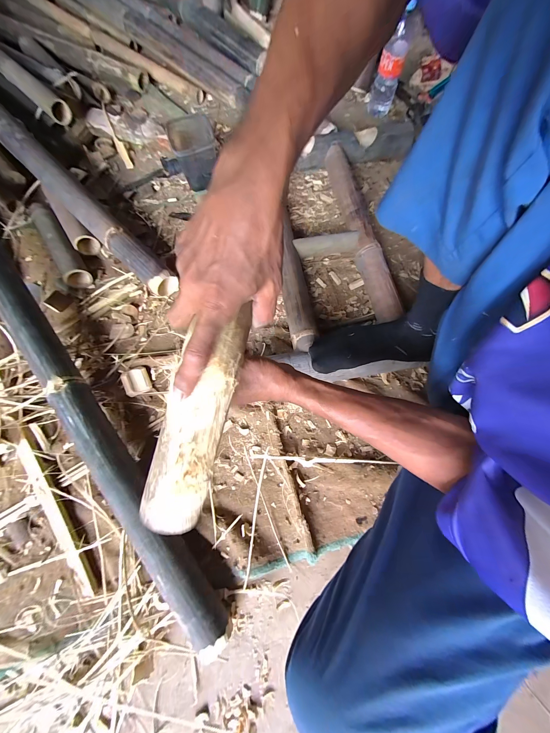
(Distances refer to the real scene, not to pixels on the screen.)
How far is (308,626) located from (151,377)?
0.485 metres

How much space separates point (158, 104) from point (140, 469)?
3.668ft

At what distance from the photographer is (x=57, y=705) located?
0.382 m

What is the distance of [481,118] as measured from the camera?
17.5cm

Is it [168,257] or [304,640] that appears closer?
[304,640]

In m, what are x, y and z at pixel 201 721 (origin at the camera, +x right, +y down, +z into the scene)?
(-0.111, 0.537, 0.380)

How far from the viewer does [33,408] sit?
497 mm

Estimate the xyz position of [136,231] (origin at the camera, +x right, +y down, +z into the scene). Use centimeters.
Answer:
(-36.3, -35.4, 65.9)

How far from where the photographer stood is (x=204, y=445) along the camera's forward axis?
0.800ft

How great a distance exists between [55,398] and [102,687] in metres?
0.452

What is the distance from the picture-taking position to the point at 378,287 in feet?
1.839

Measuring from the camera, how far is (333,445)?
50.5 cm

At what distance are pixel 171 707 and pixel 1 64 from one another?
1.471m

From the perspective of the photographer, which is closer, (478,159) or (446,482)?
(478,159)

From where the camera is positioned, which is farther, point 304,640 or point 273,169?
point 304,640

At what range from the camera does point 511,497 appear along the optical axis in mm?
207

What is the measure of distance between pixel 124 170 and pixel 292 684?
1.119 m

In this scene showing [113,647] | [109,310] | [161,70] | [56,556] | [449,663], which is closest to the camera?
[449,663]

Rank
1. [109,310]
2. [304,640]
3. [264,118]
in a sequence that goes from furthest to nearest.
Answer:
[109,310] → [304,640] → [264,118]

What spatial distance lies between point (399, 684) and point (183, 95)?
1381 millimetres

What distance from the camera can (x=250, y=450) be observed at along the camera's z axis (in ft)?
1.656

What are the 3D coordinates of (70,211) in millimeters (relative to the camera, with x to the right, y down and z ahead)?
(-486, -369, 596)

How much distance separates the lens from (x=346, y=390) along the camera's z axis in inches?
12.73
